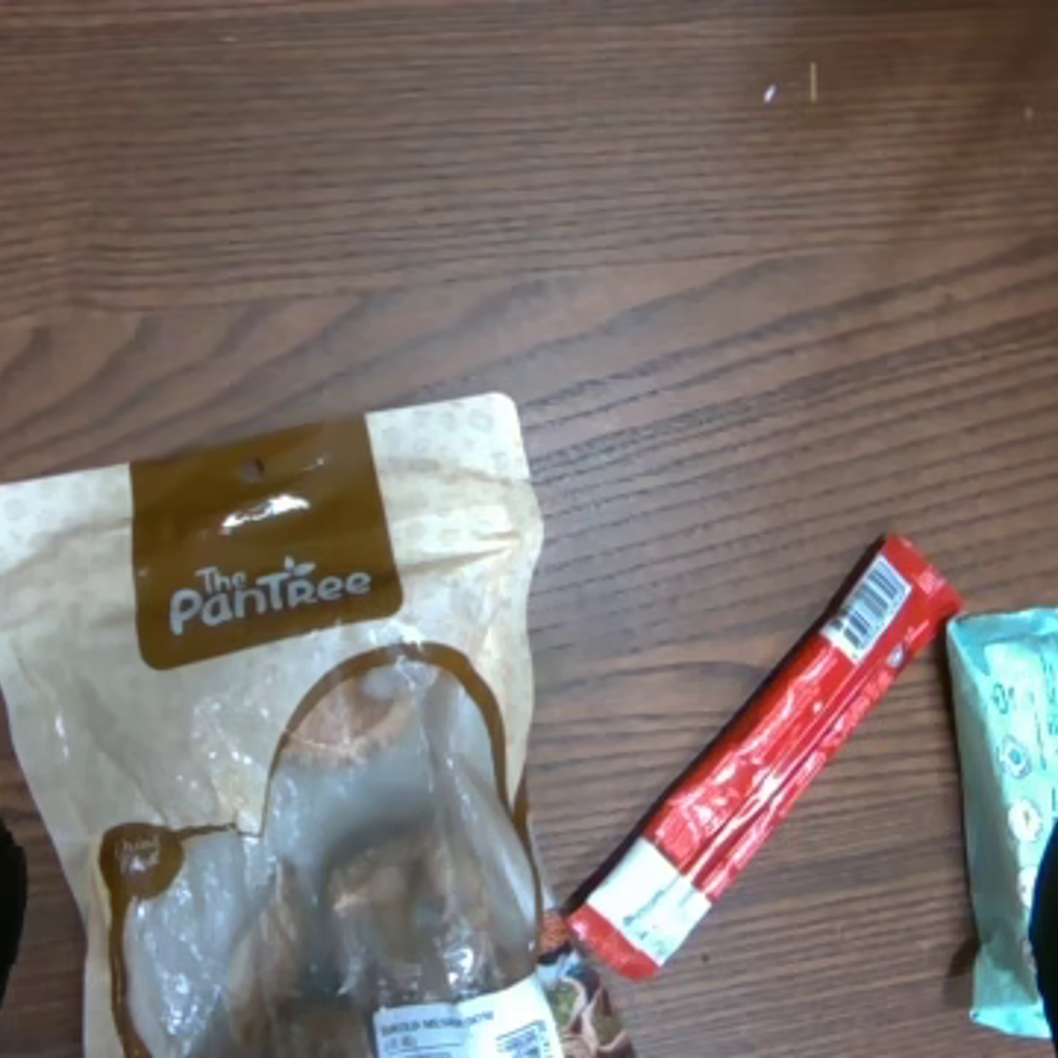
Is the breadth of the red stick sachet smaller than 2.8 inches?
Answer:
yep
How long is the red stick sachet physically?
Answer:
6.2 inches
How far does the red stick sachet lie from the point of view of this shot?
Answer:
11.2 inches
